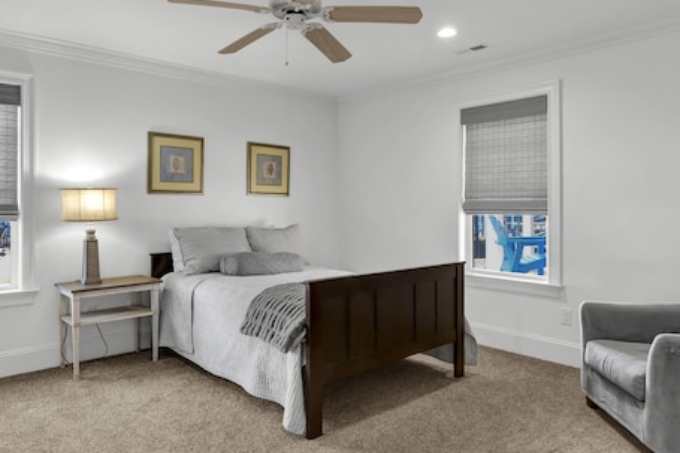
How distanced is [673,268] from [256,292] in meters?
2.80

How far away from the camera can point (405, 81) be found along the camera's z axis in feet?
16.6

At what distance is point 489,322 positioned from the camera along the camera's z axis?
4669 millimetres

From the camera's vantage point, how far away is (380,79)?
5056 mm

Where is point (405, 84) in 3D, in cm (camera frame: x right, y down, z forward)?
(64, -139, 511)

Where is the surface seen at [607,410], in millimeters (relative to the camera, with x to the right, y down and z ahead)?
(1468, 1011, 3005)

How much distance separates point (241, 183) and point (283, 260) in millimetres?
1121

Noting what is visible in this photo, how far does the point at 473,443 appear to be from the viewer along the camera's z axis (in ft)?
9.14

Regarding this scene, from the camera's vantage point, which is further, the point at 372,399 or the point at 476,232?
the point at 476,232

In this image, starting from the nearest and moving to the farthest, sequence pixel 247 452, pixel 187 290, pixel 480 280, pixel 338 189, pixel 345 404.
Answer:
1. pixel 247 452
2. pixel 345 404
3. pixel 187 290
4. pixel 480 280
5. pixel 338 189

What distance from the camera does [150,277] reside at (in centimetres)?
430

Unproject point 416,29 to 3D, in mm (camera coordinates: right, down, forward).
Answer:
(524, -1372, 3617)

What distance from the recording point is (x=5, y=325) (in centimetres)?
364

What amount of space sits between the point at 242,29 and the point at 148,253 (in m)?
2.07

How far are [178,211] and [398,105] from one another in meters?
2.40

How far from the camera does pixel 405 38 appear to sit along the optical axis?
3816mm

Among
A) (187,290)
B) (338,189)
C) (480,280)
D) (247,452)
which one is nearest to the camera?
(247,452)

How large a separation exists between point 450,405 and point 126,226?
287 cm

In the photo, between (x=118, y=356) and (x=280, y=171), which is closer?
(x=118, y=356)

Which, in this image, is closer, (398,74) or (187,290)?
(187,290)

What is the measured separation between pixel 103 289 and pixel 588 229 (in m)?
3.63

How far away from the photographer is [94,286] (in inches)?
148

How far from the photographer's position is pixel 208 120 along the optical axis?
4769 mm
